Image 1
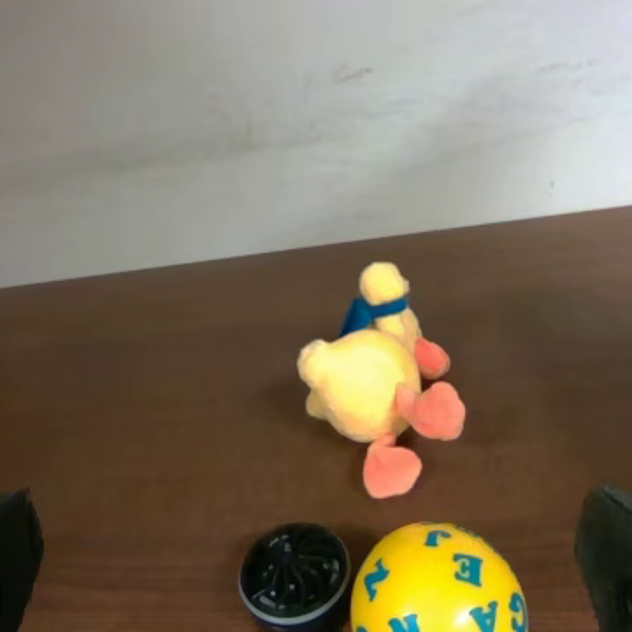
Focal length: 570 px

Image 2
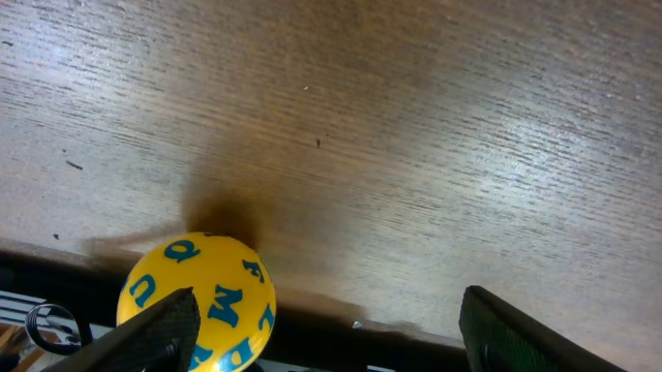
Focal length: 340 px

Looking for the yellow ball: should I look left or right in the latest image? left
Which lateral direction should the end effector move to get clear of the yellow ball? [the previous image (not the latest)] left
